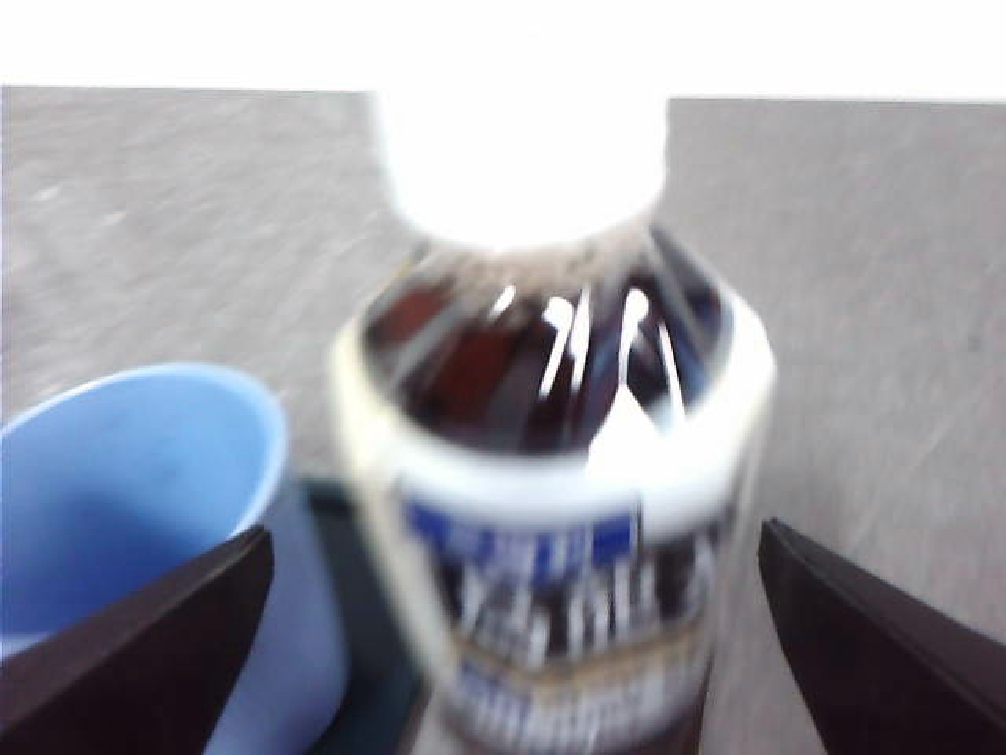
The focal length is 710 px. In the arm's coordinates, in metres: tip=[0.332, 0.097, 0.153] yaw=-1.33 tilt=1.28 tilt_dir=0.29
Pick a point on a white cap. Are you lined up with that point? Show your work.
White cap: at (494, 169)
Spot straight below the gripper: (521, 545)
Offset right in the image ≈ 0.004 m
Offset up in the image ≈ 0.029 m
Image right, in the arm's axes = (cos(yaw), sin(yaw)) = (cos(-1.33), sin(-1.33)) = (0.238, -0.971)
Image up, in the arm's axes = (-sin(yaw), cos(yaw)) = (0.971, 0.238)
Move = offset right × image right + offset up × image up = 0.004 × (0.238, -0.971) + 0.029 × (0.971, 0.238) = (0.029, 0.003) m
New position = tip + move = (0.332, 0.097) + (0.029, 0.003) = (0.361, 0.100) m
Distance to move = √(0.029² + 0.003²) = 0.029 m
Lined up (within 0.02 m)? 0.029 ≥ 0.02, so no
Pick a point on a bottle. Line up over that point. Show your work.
Bottle: at (550, 392)
Spot straight below the gripper: (521, 545)
Offset right in the image ≈ 0.010 m
Offset up in the image ≈ -0.017 m (measured parallel to the ground, though from here the point appears above the landing spot)
Image right, in the arm's axes = (cos(yaw), sin(yaw)) = (cos(-1.33), sin(-1.33)) = (0.238, -0.971)
Image up, in the arm's axes = (-sin(yaw), cos(yaw)) = (0.971, 0.238)
Move = offset right × image right + offset up × image up = 0.010 × (0.238, -0.971) + (-0.017) × (0.971, 0.238) = (-0.014, -0.014) m
New position = tip + move = (0.332, 0.097) + (-0.014, -0.014) = (0.318, 0.083) m
Distance to move = √((-0.014)² + (-0.014)²) = 0.01980 m
Lined up already (within 0.02 m)? 0.01980 < 0.02, so yes
